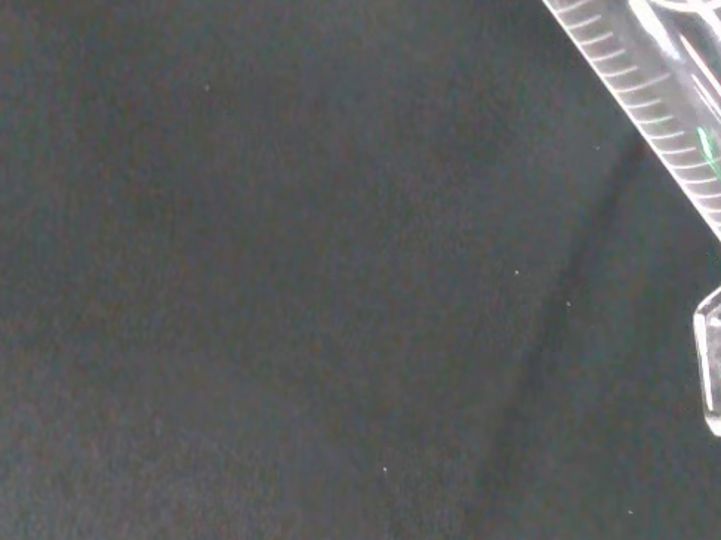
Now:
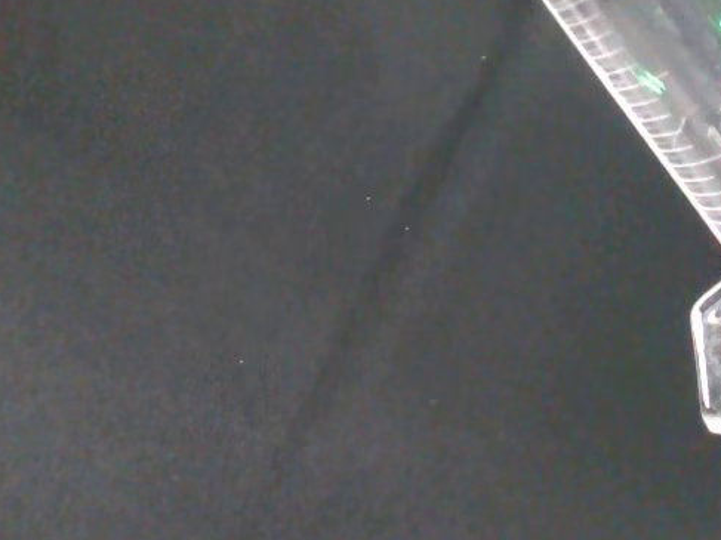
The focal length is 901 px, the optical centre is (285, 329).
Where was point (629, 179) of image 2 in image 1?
out of view
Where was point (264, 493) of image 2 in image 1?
out of view
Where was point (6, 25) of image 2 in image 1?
[113, 132]
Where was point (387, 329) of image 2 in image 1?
[557, 423]
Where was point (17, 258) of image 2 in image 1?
[131, 366]
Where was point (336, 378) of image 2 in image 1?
[502, 485]
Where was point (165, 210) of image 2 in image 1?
[284, 304]
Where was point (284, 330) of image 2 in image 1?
[432, 430]
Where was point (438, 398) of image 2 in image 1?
[636, 507]
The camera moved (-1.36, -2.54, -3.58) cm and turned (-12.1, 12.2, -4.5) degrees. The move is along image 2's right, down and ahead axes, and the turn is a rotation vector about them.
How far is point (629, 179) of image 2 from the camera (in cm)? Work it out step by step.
Same point in image 1: out of view, so can't triangulate
Estimated depth ≈ 32.3 cm
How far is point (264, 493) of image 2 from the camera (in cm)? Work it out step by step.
Same point in image 1: out of view, so can't triangulate
Estimated depth ≈ 30.4 cm
